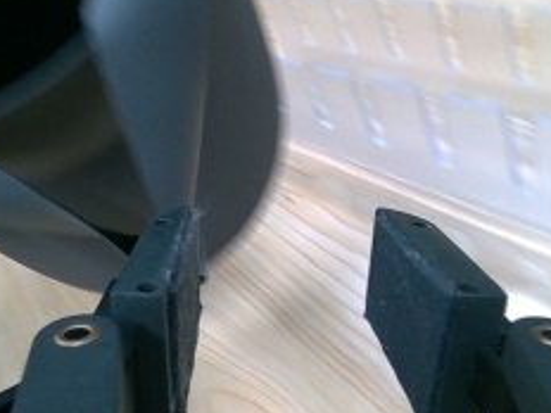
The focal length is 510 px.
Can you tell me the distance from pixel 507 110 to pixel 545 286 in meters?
0.074

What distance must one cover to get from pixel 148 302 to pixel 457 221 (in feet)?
0.690

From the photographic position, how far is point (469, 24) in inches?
11.28

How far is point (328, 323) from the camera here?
23.7 centimetres

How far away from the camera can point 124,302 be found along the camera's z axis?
7.1 centimetres

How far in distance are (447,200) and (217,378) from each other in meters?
0.144

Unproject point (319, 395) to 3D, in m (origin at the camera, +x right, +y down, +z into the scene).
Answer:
(0.018, 0.080, 0.214)

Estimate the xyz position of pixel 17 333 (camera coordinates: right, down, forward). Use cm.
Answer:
(-16.0, 7.9, 30.3)

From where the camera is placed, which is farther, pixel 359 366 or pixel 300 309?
pixel 300 309

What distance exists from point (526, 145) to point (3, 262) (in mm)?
339

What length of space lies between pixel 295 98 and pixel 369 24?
7.2 centimetres

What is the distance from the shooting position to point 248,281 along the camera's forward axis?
0.888 ft

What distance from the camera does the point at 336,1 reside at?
13.00 inches

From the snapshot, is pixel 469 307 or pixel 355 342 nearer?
pixel 469 307

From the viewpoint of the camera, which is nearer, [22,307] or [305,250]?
[305,250]

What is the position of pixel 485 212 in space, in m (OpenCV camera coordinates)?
(0.100, 0.003, 0.252)

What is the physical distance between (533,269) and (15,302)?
300 millimetres

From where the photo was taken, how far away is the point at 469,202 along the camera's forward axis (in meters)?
0.257

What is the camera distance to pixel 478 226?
0.811 feet

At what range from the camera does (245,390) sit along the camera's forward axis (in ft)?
0.744

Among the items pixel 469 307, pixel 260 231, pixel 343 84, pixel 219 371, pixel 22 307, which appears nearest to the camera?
pixel 469 307

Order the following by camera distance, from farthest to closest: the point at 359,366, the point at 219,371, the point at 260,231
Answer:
the point at 260,231, the point at 219,371, the point at 359,366

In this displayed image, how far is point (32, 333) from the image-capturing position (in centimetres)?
29.8
